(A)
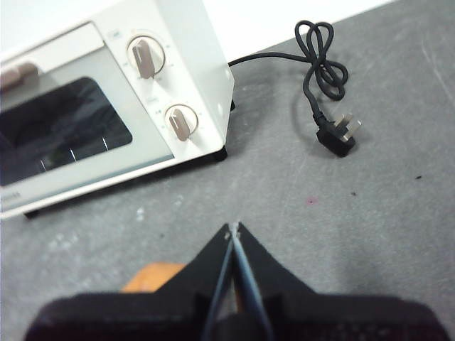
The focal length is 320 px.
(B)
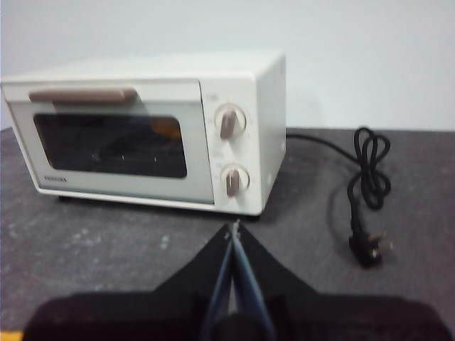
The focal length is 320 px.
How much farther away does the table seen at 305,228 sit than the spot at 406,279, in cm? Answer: 9.1 cm
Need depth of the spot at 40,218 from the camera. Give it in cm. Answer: 49.1 cm
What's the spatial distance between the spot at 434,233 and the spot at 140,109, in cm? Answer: 39.3 cm
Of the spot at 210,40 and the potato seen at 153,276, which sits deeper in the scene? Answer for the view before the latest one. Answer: The spot at 210,40
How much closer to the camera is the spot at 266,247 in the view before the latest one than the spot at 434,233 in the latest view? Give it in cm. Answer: 12.6 cm
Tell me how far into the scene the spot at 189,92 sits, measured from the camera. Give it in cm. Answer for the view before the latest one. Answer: 34.0 cm
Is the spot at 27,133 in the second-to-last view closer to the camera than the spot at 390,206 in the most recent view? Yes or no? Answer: Yes
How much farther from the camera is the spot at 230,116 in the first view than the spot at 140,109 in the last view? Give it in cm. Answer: 12.5 cm
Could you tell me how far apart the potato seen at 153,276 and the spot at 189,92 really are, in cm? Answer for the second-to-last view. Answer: 19.5 cm
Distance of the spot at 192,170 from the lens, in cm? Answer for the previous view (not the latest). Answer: 42.5 cm
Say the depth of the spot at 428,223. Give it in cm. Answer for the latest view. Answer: 41.8 cm
